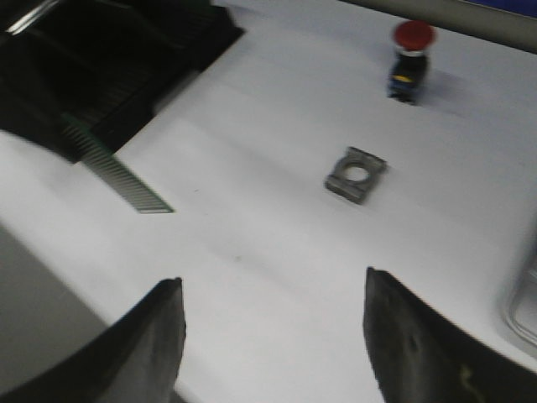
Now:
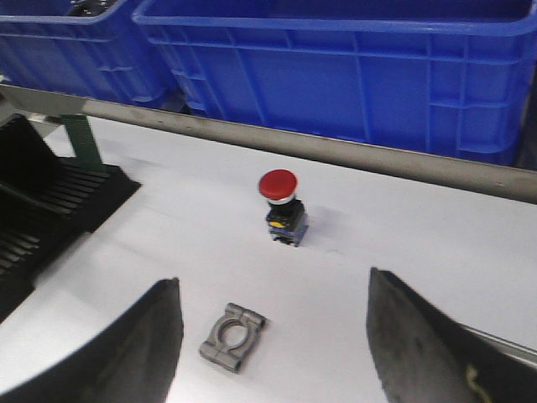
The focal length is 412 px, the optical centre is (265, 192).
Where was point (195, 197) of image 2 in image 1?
[303, 49]
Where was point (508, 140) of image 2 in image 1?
out of view
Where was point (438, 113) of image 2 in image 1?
out of view
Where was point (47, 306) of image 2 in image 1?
[169, 133]
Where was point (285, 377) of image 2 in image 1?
[405, 211]
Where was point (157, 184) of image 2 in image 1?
[260, 32]
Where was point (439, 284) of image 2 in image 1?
out of view
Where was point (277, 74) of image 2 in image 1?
out of view
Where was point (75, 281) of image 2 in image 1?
[192, 114]
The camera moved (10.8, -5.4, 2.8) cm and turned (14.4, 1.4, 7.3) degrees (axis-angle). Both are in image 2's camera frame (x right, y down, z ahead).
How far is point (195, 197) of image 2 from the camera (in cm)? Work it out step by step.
Same point in image 1: (303, 49)
Lens distortion: small
With the camera's turn undone = (303, 49) rotated by (-14.4, -1.4, -7.3) degrees = (280, 155)
Parallax in x = 280 - 195 = 85 px
Pixels from centre = 280 - 265 = 15 px
Depth = (focal length * move right - pixels from centre * move ahead) / parallax = (412 * 10.8 - 15 * 2.8) / 85 = (4449.6 - 42) / 85 = 4407.6 / 85 = 51.9 cm
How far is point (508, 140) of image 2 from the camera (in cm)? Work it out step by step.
Same point in image 1: out of view, so can't triangulate
Depth: about 40.4 cm
